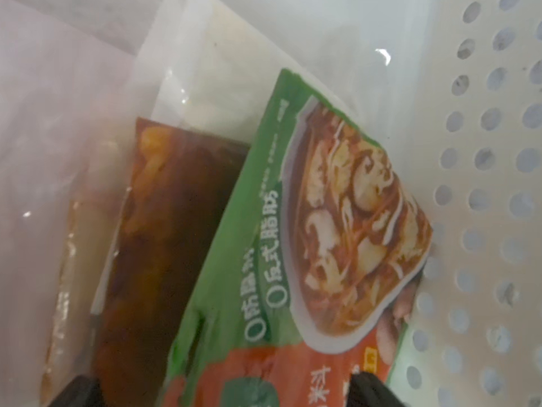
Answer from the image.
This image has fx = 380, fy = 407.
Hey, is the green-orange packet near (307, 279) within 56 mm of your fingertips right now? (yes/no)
Yes.
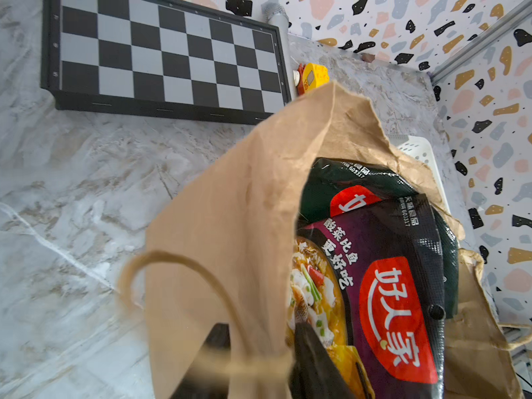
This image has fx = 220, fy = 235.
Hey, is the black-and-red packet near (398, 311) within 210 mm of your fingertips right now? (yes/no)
Yes.
